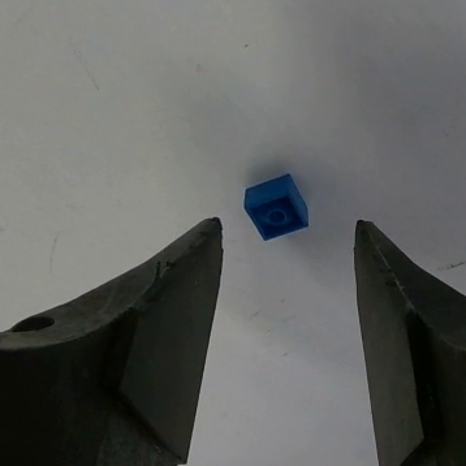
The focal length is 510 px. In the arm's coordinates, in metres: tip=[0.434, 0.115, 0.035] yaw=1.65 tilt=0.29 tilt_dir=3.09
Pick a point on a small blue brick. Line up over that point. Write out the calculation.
Small blue brick: pixel (275, 205)
Where the gripper would land: (286, 200)
Offset right in the image ≈ -0.003 m
Offset up in the image ≈ -0.002 m
Image right, in the arm's axes = (cos(yaw), sin(yaw)) = (cos(1.65), sin(1.65)) = (-0.079, 0.997)
Image up, in the arm's axes = (-sin(yaw), cos(yaw)) = (-0.997, -0.079)
Move = offset right × image right + offset up × image up = -0.003 × (-0.079, 0.997) + (-0.002) × (-0.997, -0.079) = (0.002, -0.003) m
Goal = tip + move = (0.434, 0.115) + (0.002, -0.003) = (0.436, 0.112) m
Distance to move = √(0.002² + (-0.003)²) = 0.004 m
Lined up to begin with (within 0.02 m)? 0.004 < 0.02, so yes
